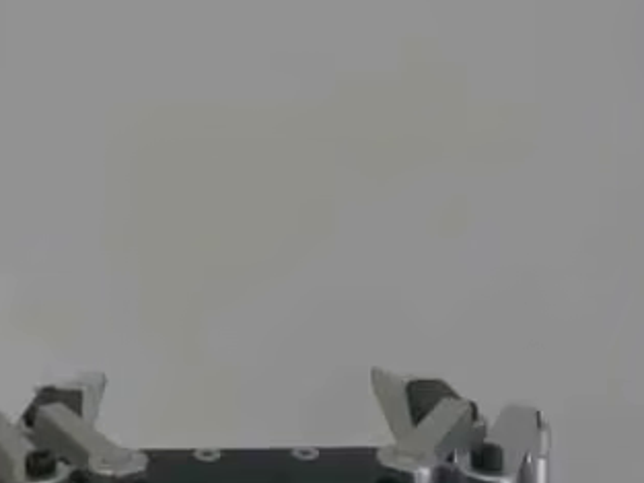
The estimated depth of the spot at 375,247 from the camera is 55 cm.
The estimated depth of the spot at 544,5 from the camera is 58 cm.
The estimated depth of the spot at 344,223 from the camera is 56 cm.
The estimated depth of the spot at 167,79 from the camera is 65 cm.
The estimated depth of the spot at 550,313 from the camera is 52 cm.
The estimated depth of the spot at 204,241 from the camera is 59 cm.
